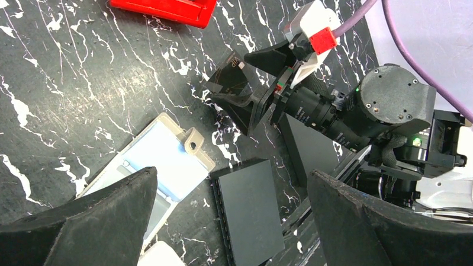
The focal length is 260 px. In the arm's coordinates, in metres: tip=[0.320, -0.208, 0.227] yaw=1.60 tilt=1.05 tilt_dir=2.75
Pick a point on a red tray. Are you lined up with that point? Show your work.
Red tray: at (184, 10)
Where the gripper would land if it went straight down: (135, 161)
Error right in the image ≈ 0.046 m
Error up in the image ≈ 0.189 m
Image right, in the arm's axes = (cos(yaw), sin(yaw)) = (cos(1.60), sin(1.60)) = (-0.029, 1.000)
Image up, in the arm's axes = (-sin(yaw), cos(yaw)) = (-1.000, -0.029)
Move = error right × image right + error up × image up = 0.046 × (-0.029, 1.000) + 0.189 × (-1.000, -0.029) = (-0.190, 0.041) m
New position = tip + move = (0.320, -0.208) + (-0.190, 0.041) = (0.130, -0.167) m
Length of the move = √((-0.190)² + 0.041²) = 0.194 m
Lined up (within 0.02 m)? 0.194 ≥ 0.02, so no
